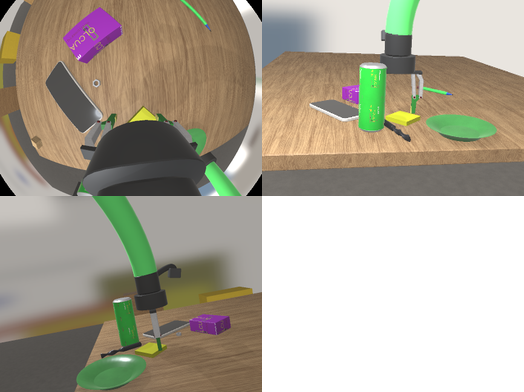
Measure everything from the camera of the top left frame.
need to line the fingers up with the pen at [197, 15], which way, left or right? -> Easy: right.
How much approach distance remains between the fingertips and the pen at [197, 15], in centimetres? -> Roughly 1.1 cm.
